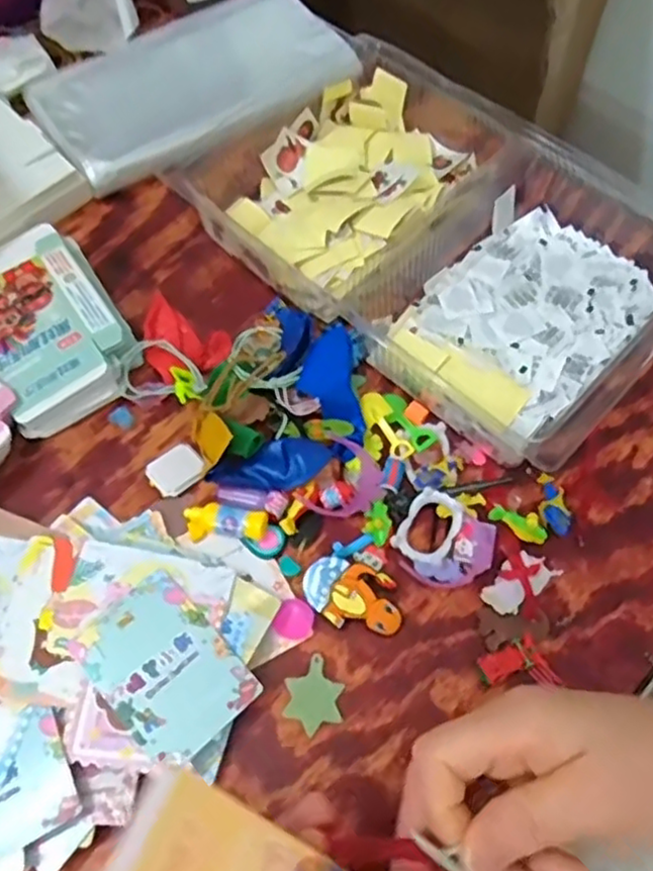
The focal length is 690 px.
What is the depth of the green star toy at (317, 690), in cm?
36.4
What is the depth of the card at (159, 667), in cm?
35.7
